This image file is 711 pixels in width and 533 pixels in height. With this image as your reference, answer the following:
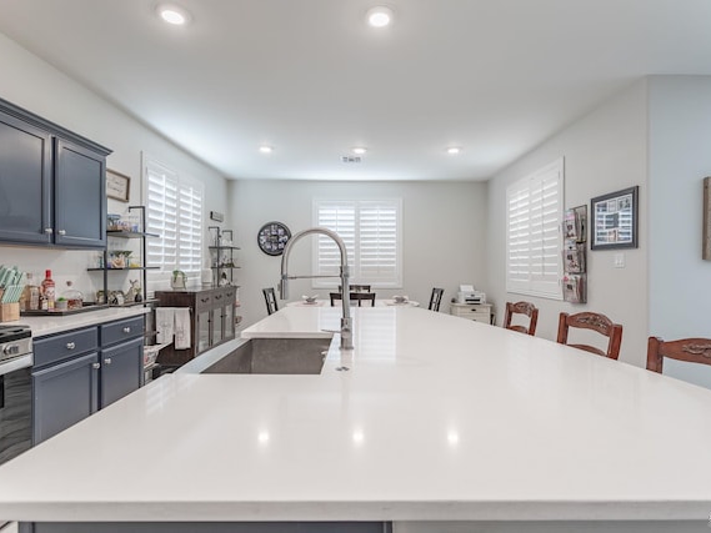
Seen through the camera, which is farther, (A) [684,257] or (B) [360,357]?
(A) [684,257]

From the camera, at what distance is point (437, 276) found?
6755 mm

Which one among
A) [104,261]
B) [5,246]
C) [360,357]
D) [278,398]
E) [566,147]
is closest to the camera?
[278,398]

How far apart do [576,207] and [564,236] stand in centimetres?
34

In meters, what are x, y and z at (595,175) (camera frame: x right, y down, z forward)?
(2.17, -0.82, 3.62)

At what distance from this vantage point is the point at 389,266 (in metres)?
6.72

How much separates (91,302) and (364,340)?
2684 millimetres

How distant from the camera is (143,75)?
121 inches

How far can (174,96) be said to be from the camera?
11.3 feet

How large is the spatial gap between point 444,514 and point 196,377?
0.83m

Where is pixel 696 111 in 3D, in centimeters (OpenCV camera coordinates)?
(252, -114, 294)

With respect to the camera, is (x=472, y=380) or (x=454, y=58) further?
(x=454, y=58)

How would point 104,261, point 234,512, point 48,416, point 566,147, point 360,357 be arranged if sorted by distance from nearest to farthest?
point 234,512, point 360,357, point 48,416, point 104,261, point 566,147

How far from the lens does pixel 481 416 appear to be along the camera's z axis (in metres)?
0.83

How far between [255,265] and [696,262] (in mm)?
5539

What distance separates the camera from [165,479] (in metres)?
0.59

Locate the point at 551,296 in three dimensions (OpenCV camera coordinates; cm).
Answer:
(216, 33, 443)

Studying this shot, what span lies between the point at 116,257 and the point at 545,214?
4.37m

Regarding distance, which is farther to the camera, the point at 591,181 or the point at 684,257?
the point at 591,181

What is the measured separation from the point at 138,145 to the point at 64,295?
5.85 feet

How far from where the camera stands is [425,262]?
6.74 m

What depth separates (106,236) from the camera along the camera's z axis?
3245 mm

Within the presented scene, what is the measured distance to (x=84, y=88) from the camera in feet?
10.8
